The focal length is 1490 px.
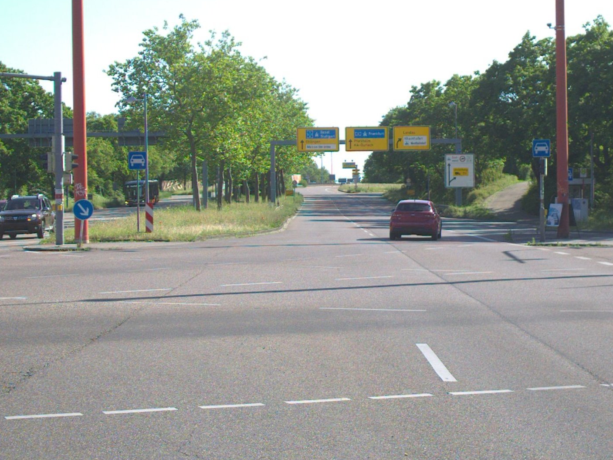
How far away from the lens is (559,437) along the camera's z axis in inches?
391

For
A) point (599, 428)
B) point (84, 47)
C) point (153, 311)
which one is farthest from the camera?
point (84, 47)

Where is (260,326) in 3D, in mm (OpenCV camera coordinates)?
(-544, 1128, 17518)

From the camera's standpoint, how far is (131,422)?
34.2ft

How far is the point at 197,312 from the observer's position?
1950 cm

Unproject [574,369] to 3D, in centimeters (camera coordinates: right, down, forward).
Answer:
(243, 126, 1356)

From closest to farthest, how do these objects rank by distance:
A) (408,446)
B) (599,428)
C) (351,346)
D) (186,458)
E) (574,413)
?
1. (186,458)
2. (408,446)
3. (599,428)
4. (574,413)
5. (351,346)

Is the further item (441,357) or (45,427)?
(441,357)

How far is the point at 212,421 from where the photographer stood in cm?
1053

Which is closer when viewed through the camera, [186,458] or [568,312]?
[186,458]

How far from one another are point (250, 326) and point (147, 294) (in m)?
5.93

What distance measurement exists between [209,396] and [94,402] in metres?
0.90

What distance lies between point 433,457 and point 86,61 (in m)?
40.1

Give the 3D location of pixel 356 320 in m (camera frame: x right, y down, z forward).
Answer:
(0.62, 1.11, 18.53)

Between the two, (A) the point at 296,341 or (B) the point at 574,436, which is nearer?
(B) the point at 574,436

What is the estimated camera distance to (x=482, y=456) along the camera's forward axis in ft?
29.7

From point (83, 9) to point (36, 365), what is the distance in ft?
116

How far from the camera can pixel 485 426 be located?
10.3 m

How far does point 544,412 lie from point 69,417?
3430mm

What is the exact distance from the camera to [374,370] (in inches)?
521

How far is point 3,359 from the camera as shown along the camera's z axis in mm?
14178

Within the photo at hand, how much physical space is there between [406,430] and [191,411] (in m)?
1.73

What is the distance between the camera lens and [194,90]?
7892 centimetres
